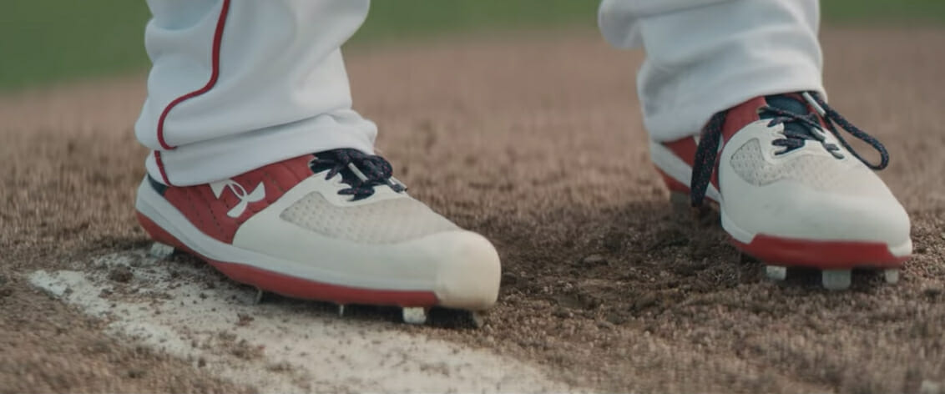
**How long is the white and red cleat near (326, 234), measured along its longest visible side? [meters]**
about 0.29 m

**Quick check: the white and red cleat near (326, 234) wider than 0.2 m? Yes or no?**
no

